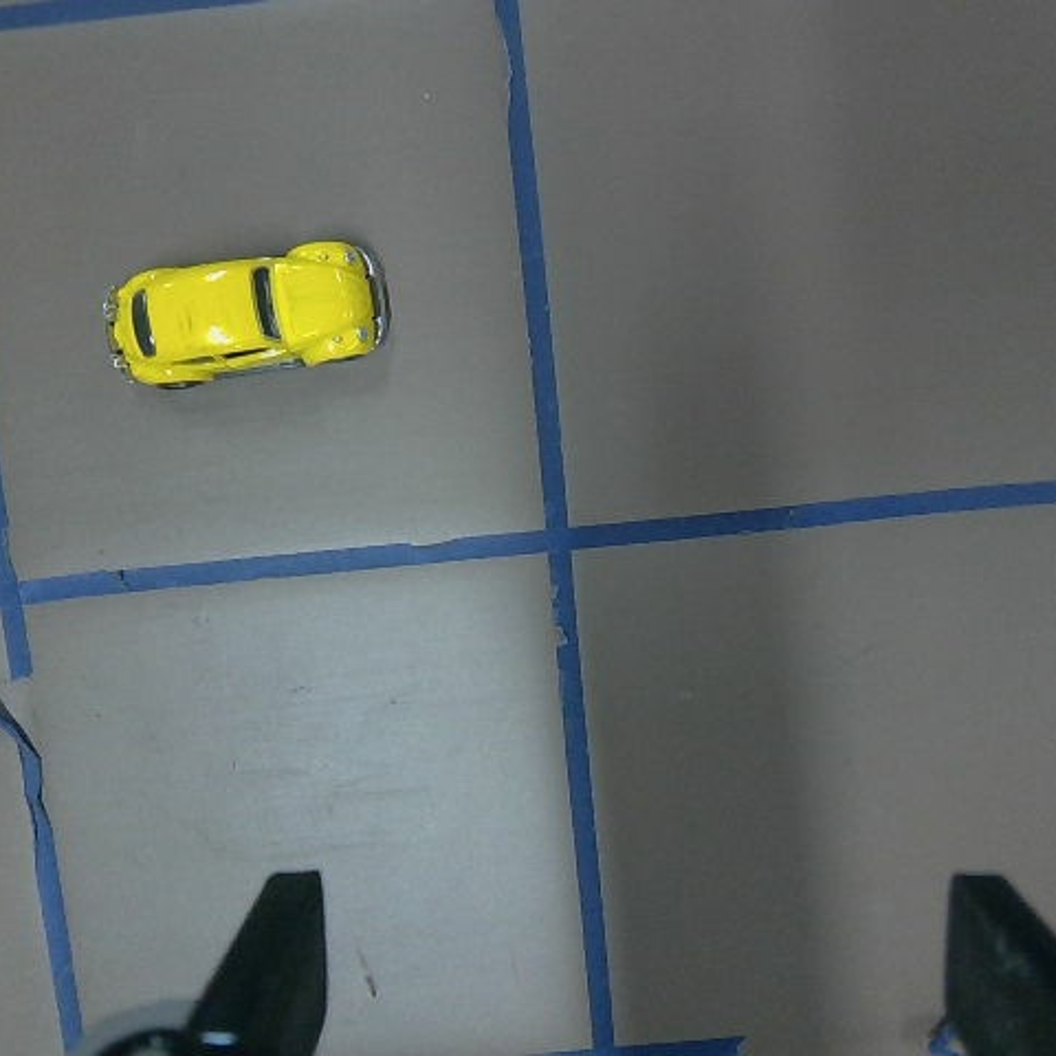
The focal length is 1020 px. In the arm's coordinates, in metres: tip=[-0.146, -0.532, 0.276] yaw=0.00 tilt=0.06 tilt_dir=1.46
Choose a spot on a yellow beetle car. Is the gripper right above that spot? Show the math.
Yellow beetle car: at (199, 324)
Going straight down, the gripper lands at: (579, 629)
Offset right in the picture ≈ -0.149 m
Offset up in the picture ≈ 0.130 m
Picture right, in the arm's axes = (cos(yaw), sin(yaw)) = (cos(0.00), sin(0.00)) = (1.000, 0.000)
Picture up, in the arm's axes = (-sin(yaw), cos(yaw)) = (0.000, 1.000)
Move = offset right * picture right + offset up * picture up = -0.149 * (1.000, 0.000) + 0.130 * (0.000, 1.000) = (-0.149, 0.130) m
New position = tip + move = (-0.146, -0.532) + (-0.149, 0.130) = (-0.295, -0.402) m
Distance to move = sqrt((-0.149)^2 + 0.130^2) = 0.198 m
Lined up (within 0.02 m)? 0.198 >= 0.02, so no
